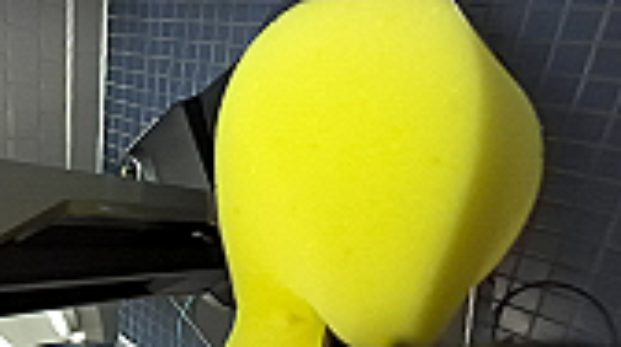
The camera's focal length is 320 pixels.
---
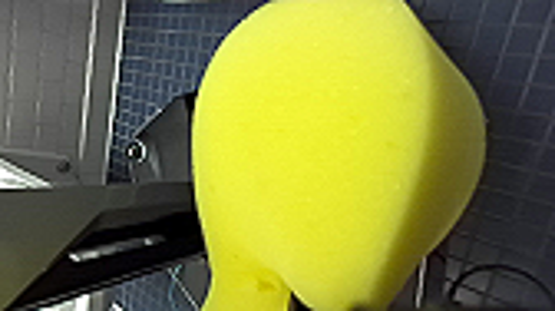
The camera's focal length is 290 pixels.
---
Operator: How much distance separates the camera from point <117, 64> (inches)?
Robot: 43.0
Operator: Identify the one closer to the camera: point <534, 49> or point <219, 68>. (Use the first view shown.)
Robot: point <534, 49>
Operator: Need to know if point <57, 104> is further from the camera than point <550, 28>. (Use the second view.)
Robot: yes
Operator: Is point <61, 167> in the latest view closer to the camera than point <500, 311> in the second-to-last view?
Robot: no
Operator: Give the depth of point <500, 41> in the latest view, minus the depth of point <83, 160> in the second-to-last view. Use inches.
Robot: -19.7
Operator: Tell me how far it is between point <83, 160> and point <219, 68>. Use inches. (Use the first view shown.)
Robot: 23.8
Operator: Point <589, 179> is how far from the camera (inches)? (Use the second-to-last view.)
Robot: 20.9
